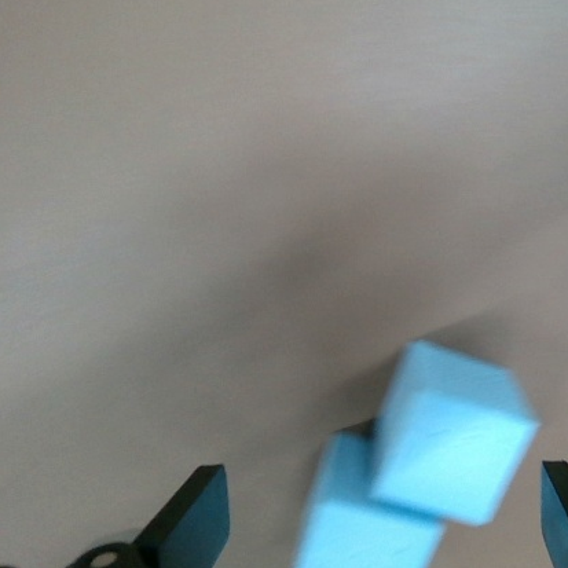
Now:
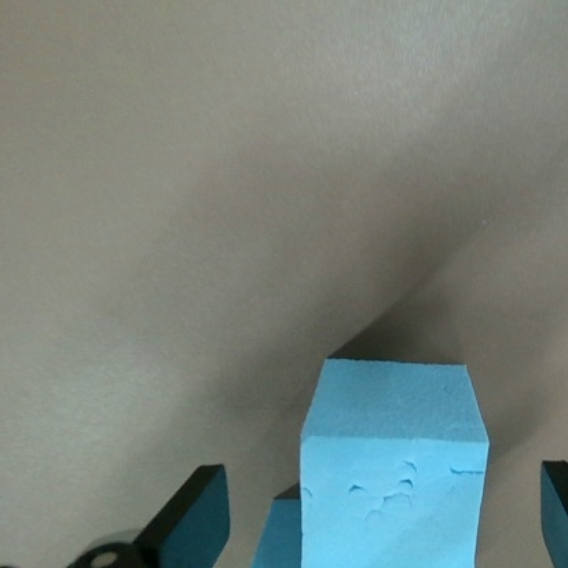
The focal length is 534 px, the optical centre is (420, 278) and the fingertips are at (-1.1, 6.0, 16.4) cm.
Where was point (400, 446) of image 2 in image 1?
[470, 412]
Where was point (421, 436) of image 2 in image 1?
[486, 409]
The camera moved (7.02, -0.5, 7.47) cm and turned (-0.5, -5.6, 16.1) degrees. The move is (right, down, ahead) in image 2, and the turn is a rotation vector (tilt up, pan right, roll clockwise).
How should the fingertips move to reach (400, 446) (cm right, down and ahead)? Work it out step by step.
In image 1: (470, 412)
Lens distortion: small
With the camera's turn undone = (470, 412) rotated by (0.5, 5.6, -16.1) degrees = (558, 383)
Parallax in x = 558 − 400 = 158 px
Pixels from centre = 558 − 420 = 138 px
Depth = (focal length × move right − pixels from centre × move ahead) / parallax = (534 × 7.02 − 138 × 7.47) / 158 = (3748.68 − 1030.86) / 158 = 2717.82 / 158 = 17.2 cm
Right of the camera = (x − centre x) × depth / focal length = (400 − 420) × 17.2 / 534 = -0.6 cm
Down from the camera = (y − centre y) × depth / focal length = (446 − 278) × 17.2 / 534 = 5.4 cm
Offset = (right, down, depth) − fingertips = (-0.6, 5.4, 17.2) − (-1.1, 6.0, 16.4) = (0.5, -0.6, 0.8) cm
Between the fingers? maybe
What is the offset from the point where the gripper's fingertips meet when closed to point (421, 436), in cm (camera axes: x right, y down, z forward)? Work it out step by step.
In image 1: (486, 409)
Lens distortion: small
With the camera's turn undone = (486, 409) rotated by (0.5, 5.6, -16.1) degrees = (573, 376)
Parallax in x = 573 − 421 = 152 px
Pixels from centre = 573 − 420 = 153 px
Depth = (focal length × move right − pixels from centre × move ahead) / parallax = (534 × 7.02 − 153 × 7.47) / 152 = (3748.68 − 1142.91) / 152 = 2605.77 / 152 = 17.1 cm
Right of the camera = (x − centre x) × depth / focal length = (421 − 420) × 17.1 / 534 = 0.0 cm
Down from the camera = (y − centre y) × depth / focal length = (436 − 278) × 17.1 / 534 = 5.1 cm
Offset = (right, down, depth) − fingertips = (0.0, 5.1, 17.1) − (-1.1, 6.0, 16.4) = (1.1, -0.9, 0.7) cm
Between the fingers? maybe
